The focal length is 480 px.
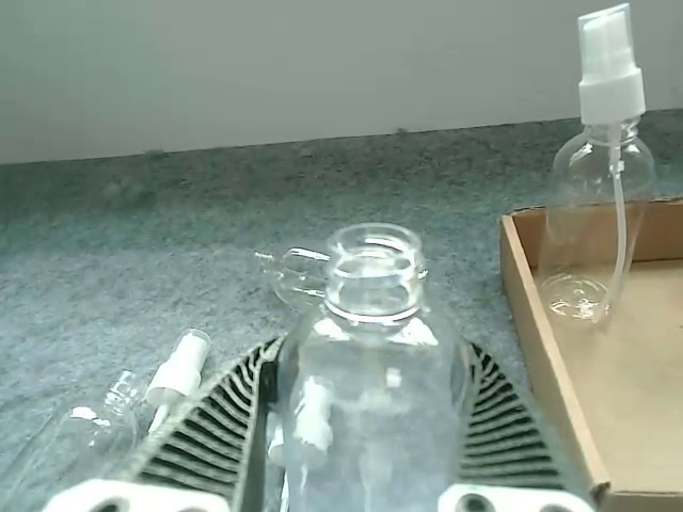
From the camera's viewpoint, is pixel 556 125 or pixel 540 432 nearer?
pixel 540 432

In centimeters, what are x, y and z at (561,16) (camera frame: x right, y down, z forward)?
(16.3, -18.9, 37.9)

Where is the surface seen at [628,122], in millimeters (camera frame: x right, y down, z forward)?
(108, -53, 191)

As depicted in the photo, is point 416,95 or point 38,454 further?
point 416,95

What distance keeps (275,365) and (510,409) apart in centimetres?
5.5

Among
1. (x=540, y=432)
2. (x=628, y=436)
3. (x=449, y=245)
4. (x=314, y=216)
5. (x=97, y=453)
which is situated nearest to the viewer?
(x=540, y=432)

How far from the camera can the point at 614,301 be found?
246 millimetres

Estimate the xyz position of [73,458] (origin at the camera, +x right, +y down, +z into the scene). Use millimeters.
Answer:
(-135, 97, 231)

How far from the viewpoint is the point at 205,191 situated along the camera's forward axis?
0.420 meters

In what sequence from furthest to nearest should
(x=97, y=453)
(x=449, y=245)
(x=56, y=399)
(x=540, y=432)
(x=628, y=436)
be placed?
(x=449, y=245)
(x=56, y=399)
(x=97, y=453)
(x=628, y=436)
(x=540, y=432)

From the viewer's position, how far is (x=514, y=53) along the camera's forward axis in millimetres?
401

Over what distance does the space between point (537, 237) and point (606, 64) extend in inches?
4.15

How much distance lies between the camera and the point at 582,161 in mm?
207

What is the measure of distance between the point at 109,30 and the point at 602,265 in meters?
0.431

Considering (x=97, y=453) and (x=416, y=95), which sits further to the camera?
(x=416, y=95)

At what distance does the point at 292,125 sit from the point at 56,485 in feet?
1.126

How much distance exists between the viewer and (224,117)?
0.463 metres

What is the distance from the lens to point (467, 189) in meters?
0.367

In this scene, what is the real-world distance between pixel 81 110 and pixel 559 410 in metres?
0.494

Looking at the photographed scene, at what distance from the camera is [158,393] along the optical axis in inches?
9.30

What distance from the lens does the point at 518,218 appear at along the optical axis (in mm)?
266

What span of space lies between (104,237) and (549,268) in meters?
0.330

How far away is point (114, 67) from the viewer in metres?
0.442
